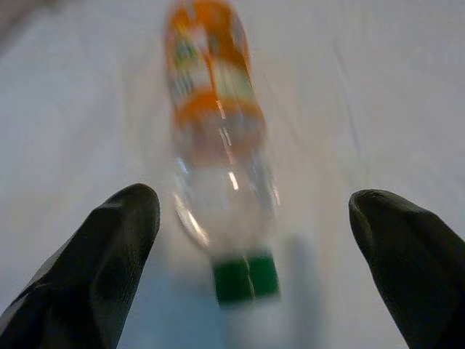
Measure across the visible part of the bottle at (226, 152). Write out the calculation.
Real size: about 5.4 cm
Edge pixels: (177, 156), (264, 150)
Apparent size = sqrt((264 - 177)^2 + (156 - 150)^2) = 87 px
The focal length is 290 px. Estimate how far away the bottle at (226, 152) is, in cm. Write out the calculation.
Distance = focal length * real size / apparent size = 290 * 5.4 / 87 = 18.0 cm
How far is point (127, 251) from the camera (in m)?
0.075
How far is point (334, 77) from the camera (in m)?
0.229
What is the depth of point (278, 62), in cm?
22.5
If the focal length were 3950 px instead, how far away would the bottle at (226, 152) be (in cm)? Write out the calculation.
Distance = focal length * real size / apparent size = 3950 * 5.4 / 87 = 245.2 cm
